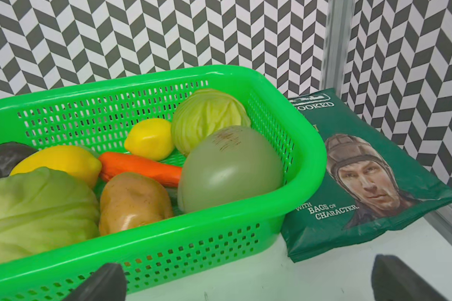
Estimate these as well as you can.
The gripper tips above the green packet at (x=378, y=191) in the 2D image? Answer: No.
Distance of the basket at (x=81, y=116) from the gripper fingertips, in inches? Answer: About 12.1 in.
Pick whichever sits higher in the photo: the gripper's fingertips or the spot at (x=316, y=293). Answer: The gripper's fingertips.
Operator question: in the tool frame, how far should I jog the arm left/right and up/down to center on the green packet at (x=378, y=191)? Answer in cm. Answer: Right by 15.0 cm / down by 8.6 cm.
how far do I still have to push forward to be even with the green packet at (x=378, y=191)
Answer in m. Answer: About 0.142 m.
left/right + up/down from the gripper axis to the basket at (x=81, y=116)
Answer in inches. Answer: Left by 7.6 in / down by 2.1 in.
